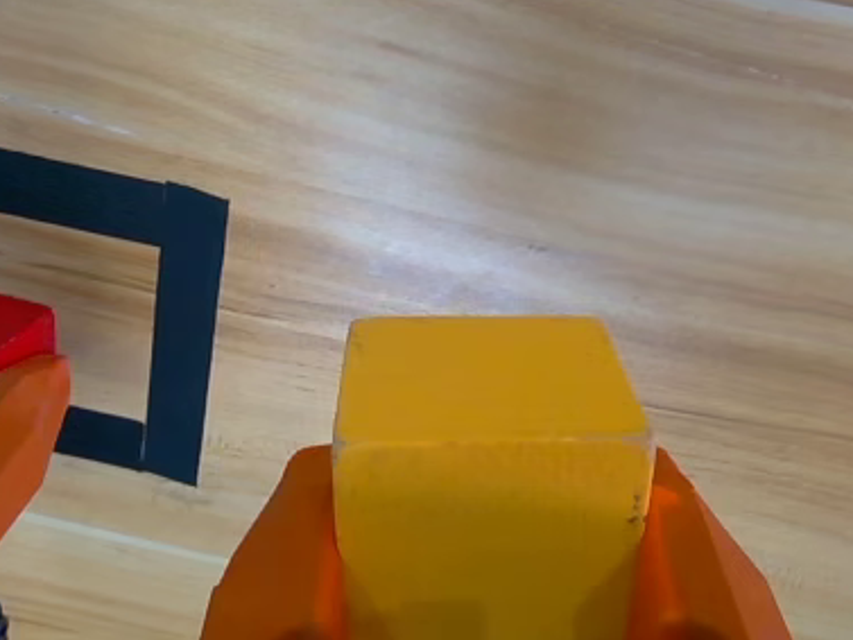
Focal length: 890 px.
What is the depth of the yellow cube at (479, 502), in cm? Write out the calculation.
True span ≈ 4.0 cm
Edges: (335, 502), (645, 502)
Apparent span = 645 − 335 = 310 px
Distance from the camera = focal length × true span ÷ apparent span = 890 × 4.0 ÷ 310 = 11.5 cm
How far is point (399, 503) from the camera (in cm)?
11.4
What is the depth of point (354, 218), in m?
0.264
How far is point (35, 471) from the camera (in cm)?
22.4
